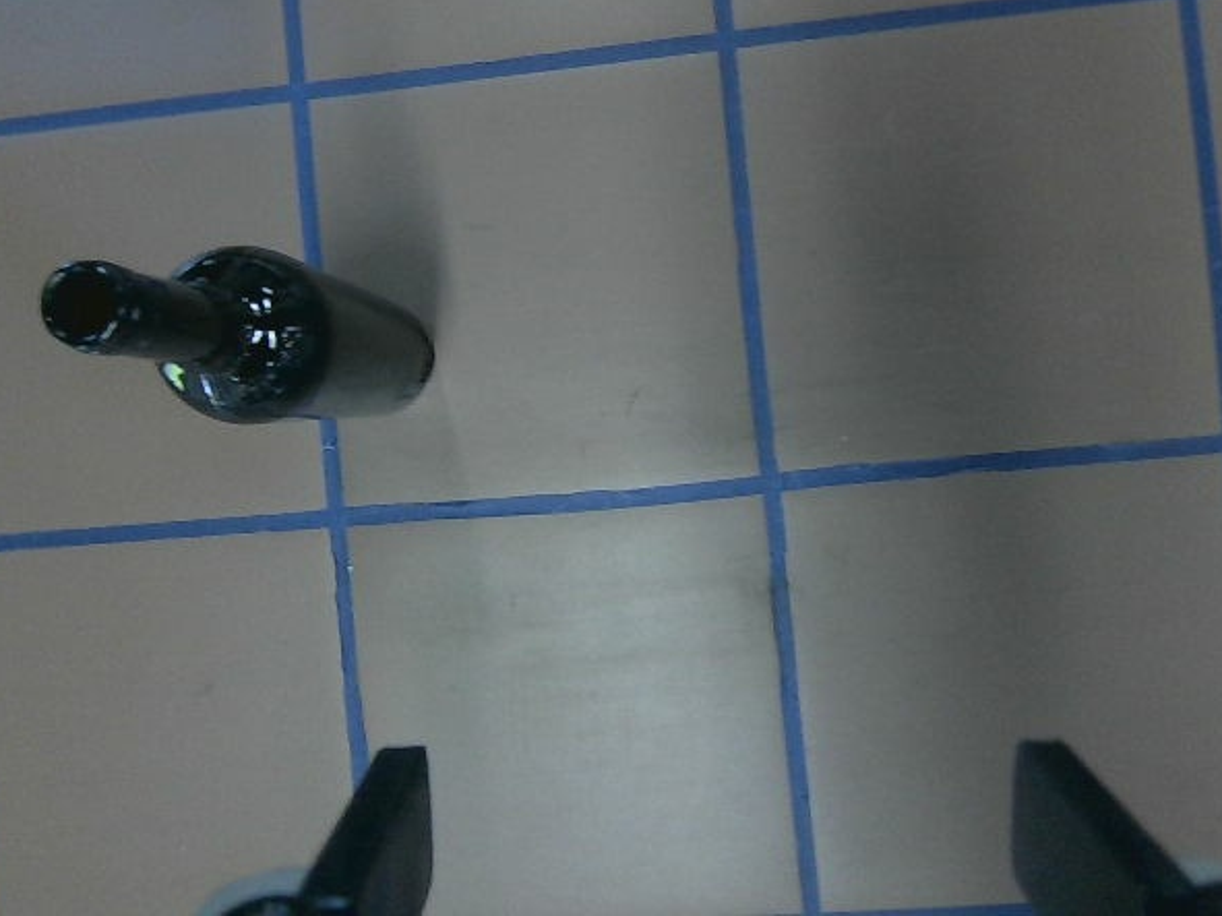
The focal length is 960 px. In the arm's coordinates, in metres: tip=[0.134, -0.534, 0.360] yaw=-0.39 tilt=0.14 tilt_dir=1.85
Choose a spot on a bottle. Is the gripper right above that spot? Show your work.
Bottle: at (259, 338)
Where the gripper would land: (722, 532)
Error right in the image ≈ -0.170 m
Error up in the image ≈ 0.091 m
Image right, in the arm's axes = (cos(yaw), sin(yaw)) = (cos(-0.39), sin(-0.39)) = (0.925, -0.380)
Image up, in the arm's axes = (-sin(yaw), cos(yaw)) = (0.380, 0.925)
Move = error right · image right + error up · image up = -0.170 · (0.925, -0.380) + 0.091 · (0.380, 0.925) = (-0.123, 0.149) m
Goal = tip + move = (0.134, -0.534) + (-0.123, 0.149) = (0.011, -0.385) m
Distance to move = √((-0.123)² + 0.149²) = 0.193 m
Lined up (within 0.02 m)? 0.193 ≥ 0.02, so no
